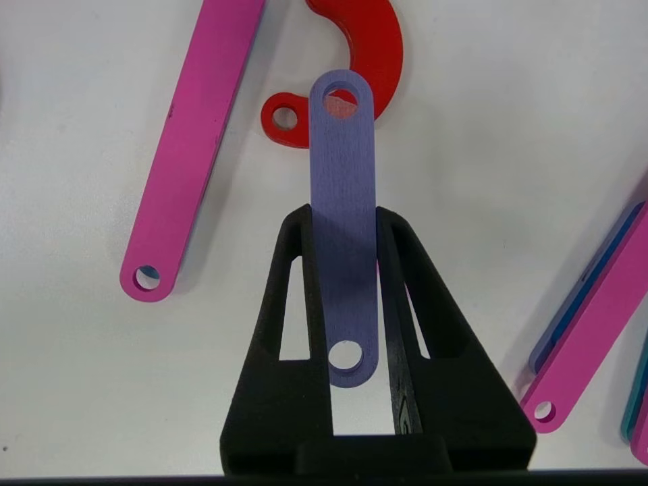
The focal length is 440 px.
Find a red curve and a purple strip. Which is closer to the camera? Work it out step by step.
Red curve: at (376, 46), depth ≈ 16.3 cm
Purple strip: at (342, 202), depth ≈ 12.0 cm
Compare the depths: 12.0 < 16.3
Answer: purple strip
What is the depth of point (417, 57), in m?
0.169
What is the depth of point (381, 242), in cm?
11.5
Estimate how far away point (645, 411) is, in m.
0.184
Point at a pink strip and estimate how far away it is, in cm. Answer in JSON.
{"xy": [190, 142], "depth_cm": 15.5}
